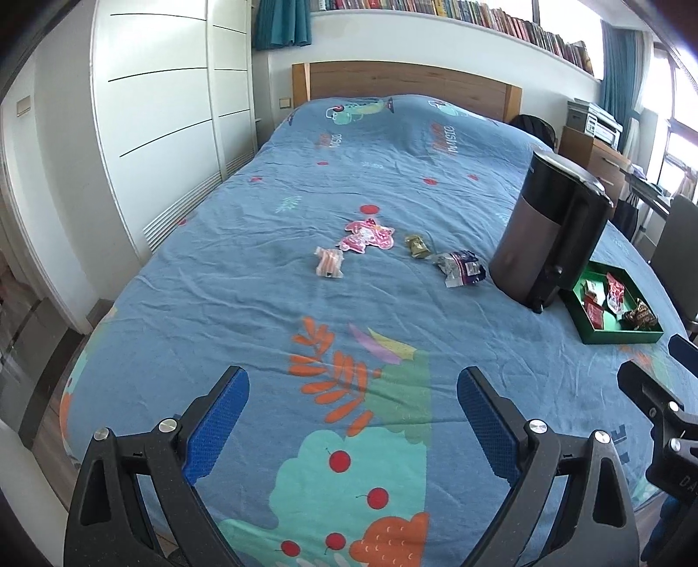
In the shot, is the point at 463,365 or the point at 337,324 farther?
the point at 337,324

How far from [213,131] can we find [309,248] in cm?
114.5

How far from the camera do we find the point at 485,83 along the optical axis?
1.197m

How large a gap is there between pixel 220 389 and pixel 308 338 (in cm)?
24.3

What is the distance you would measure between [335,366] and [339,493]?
146 millimetres

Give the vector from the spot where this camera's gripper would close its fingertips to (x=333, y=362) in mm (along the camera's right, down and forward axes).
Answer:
(-20, 46, 178)

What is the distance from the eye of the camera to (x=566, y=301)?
37.1 centimetres

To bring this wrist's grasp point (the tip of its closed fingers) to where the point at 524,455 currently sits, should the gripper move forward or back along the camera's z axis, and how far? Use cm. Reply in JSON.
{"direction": "back", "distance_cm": 7.5}

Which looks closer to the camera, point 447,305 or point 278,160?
point 447,305

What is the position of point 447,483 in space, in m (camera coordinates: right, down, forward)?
(0.095, 0.184, 0.201)

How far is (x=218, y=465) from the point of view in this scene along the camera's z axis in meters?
0.210

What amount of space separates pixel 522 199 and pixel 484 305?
17.8 centimetres

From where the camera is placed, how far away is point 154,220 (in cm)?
81.4

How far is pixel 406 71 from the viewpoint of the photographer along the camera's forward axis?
1.257 meters

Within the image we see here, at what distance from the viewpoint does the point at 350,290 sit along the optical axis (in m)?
0.395

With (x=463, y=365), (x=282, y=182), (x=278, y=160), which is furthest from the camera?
(x=278, y=160)

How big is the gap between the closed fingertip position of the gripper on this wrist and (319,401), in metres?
0.166

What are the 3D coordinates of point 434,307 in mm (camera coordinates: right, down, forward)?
(120, 19, 369)

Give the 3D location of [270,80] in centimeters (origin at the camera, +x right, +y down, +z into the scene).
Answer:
(-56.8, -153.1, 139.8)

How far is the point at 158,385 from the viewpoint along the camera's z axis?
10.78 inches

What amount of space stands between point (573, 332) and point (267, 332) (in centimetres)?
47.7

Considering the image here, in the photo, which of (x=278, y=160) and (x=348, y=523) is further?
(x=278, y=160)

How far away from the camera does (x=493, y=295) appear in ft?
1.264

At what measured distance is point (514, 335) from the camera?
0.329 m

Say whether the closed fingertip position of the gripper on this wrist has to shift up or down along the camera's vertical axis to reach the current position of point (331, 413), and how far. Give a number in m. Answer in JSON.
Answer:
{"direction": "down", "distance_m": 0.091}

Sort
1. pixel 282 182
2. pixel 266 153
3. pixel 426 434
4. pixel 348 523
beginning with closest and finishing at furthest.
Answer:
pixel 348 523 → pixel 426 434 → pixel 282 182 → pixel 266 153

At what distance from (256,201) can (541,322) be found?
0.680 m
